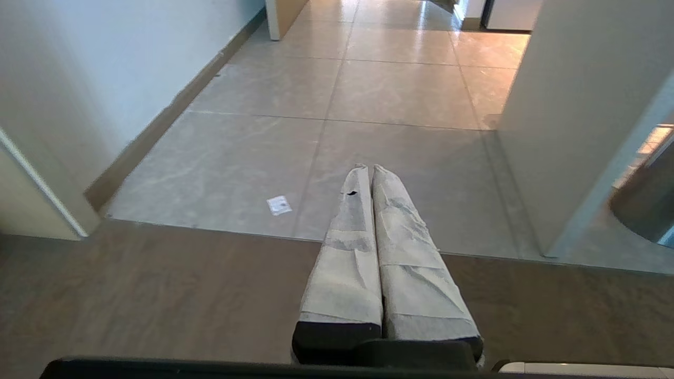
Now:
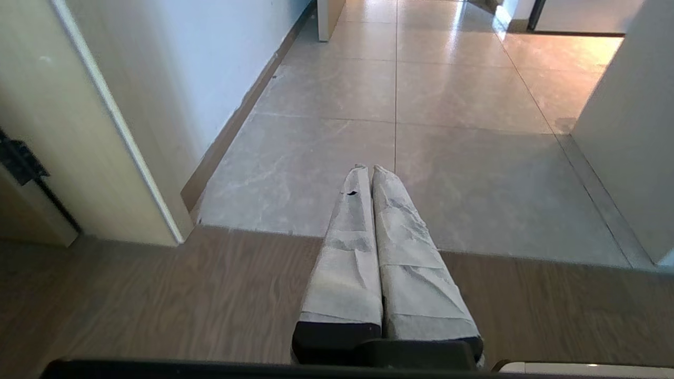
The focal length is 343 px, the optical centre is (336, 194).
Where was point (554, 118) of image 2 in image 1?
[484, 114]
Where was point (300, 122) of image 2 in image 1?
[232, 120]
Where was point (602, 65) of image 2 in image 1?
hidden
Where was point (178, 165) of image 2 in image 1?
[86, 161]
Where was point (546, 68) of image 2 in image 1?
[490, 65]
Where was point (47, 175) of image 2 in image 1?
out of view
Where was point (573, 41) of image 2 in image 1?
[522, 39]
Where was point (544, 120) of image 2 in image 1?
[473, 116]
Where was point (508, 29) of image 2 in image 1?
[462, 27]
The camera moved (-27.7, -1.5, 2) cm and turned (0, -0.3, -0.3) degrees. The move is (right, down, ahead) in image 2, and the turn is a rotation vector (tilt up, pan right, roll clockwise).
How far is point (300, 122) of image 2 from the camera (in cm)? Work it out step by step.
Match in image 1: (232, 120)
Lens distortion: small
With the camera's turn undone = (232, 120) rotated by (0, 0.3, 0.3) degrees = (234, 120)
Disparity in x = 234 - 300 = -66 px
Pixels from centre = 234 - 336 = -102 px
Depth = (focal length * move right - pixels from centre * move ahead) / disparity = (343 * (-27.7) - (-102) * 2) / (-66) = (-9501.1 - (-204)) / (-66) = -9297.1 / (-66) = 140.9 cm
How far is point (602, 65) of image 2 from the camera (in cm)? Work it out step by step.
Match in image 1: hidden, so can't triangulate
Depth by eye: about 182.0 cm
